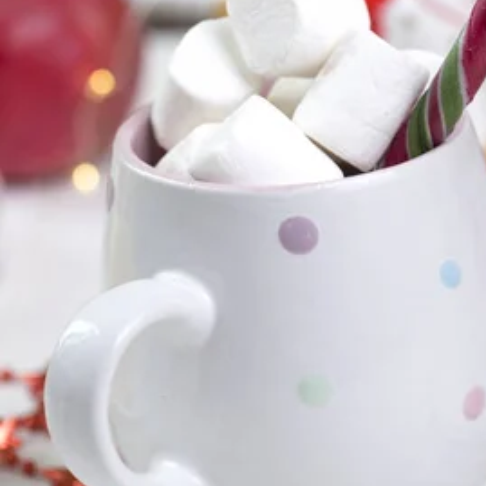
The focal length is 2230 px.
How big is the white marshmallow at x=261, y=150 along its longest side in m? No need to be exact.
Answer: 0.03 m end to end.
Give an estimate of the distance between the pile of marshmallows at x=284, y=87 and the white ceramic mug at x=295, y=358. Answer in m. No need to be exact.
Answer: Close to 0.07 m.
